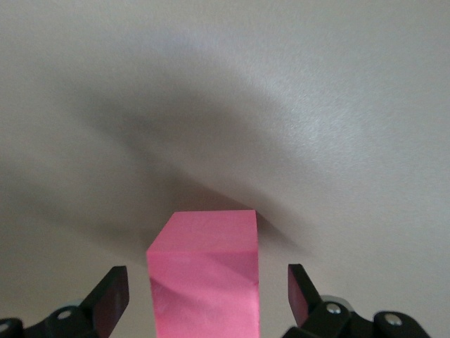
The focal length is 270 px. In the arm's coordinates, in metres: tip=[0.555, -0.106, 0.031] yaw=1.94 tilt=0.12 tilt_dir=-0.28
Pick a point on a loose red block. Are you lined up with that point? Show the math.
Loose red block: pixel (205, 275)
Spot straight below the gripper: (208, 269)
Error right in the image ≈ 0.002 m
Error up in the image ≈ 0.011 m, ignoring height (the point only appears below the landing spot because of the viewpoint)
Image right, in the arm's axes = (cos(yaw), sin(yaw)) = (cos(1.94), sin(1.94)) = (-0.361, 0.933)
Image up, in the arm's axes = (-sin(yaw), cos(yaw)) = (-0.933, -0.361)
Move = error right * image right + error up * image up = 0.002 * (-0.361, 0.933) + 0.011 * (-0.933, -0.361) = (-0.011, -0.002) m
Target = tip + move = (0.555, -0.106) + (-0.011, -0.002) = (0.544, -0.108) m
Length of the move = sqrt((-0.011)^2 + (-0.002)^2) = 0.011 m
Lined up (within 0.02 m)? 0.011 < 0.02, so yes
